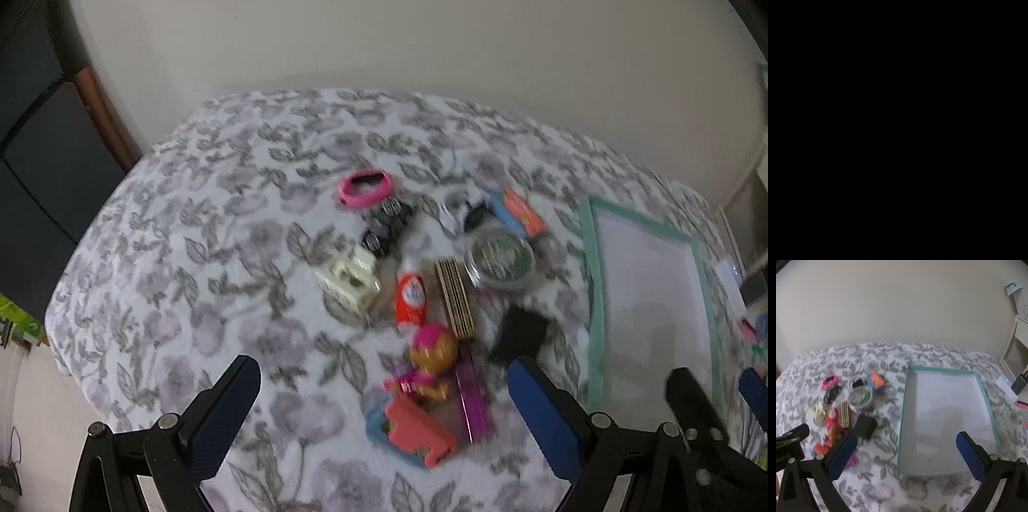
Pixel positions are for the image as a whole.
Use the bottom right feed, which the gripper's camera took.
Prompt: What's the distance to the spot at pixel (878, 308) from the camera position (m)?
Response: ~0.455m.

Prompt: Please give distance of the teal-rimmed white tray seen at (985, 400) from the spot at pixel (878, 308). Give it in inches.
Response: ~21.7in.

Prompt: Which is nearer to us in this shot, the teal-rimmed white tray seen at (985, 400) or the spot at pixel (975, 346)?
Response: The teal-rimmed white tray seen at (985, 400).

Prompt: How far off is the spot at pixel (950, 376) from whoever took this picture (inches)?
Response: ~14.5in.

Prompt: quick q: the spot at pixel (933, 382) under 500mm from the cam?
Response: Yes.

